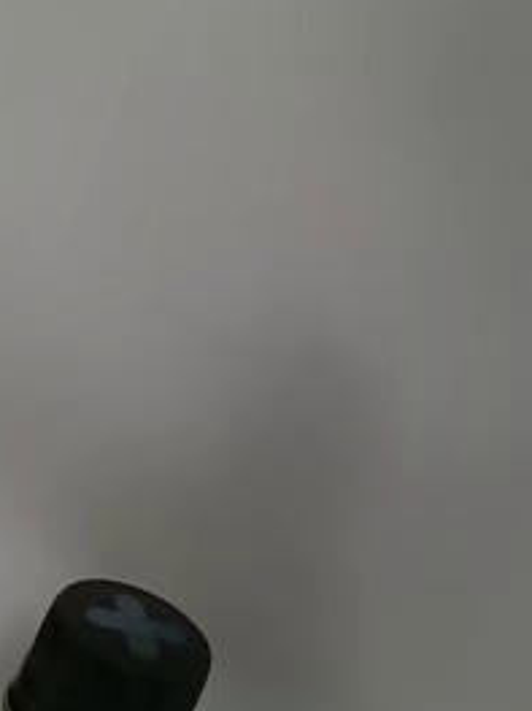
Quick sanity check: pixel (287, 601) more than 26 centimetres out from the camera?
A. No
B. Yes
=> A
